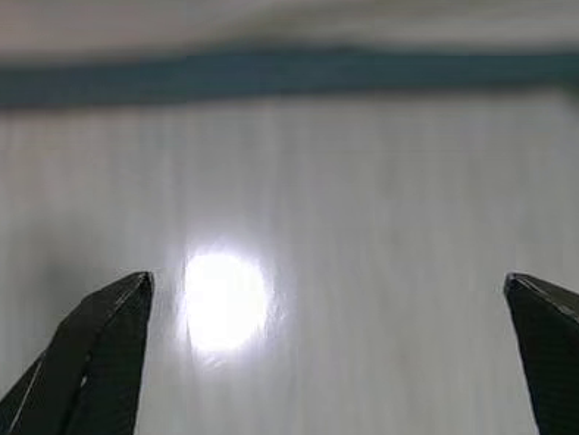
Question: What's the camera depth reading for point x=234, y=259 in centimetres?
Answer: Roughly 72.9 cm from the viewpoint.

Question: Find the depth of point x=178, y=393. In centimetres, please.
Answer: I'd estimate 69.6 cm.

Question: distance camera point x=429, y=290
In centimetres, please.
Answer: That's 81.7 cm.

